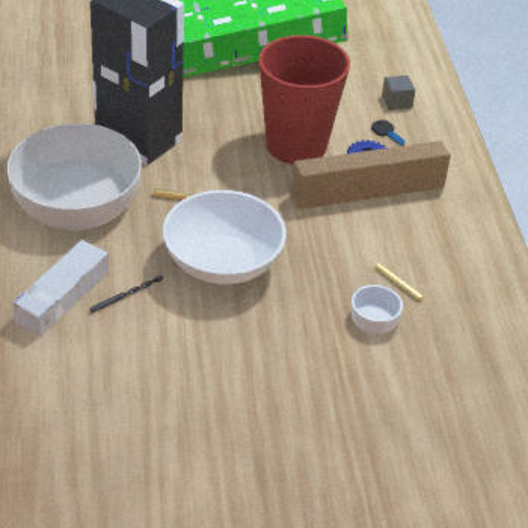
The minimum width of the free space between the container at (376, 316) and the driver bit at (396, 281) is 2.0 cm.
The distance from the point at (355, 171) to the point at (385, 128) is 11.0 cm.
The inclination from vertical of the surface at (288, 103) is 7 degrees.
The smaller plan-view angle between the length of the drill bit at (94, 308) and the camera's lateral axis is 37 degrees.
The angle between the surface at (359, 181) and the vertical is 0 degrees.
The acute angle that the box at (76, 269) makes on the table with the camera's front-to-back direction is 28 degrees.
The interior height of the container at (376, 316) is 1.4 cm.
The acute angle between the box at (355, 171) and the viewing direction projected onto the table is 71 degrees.
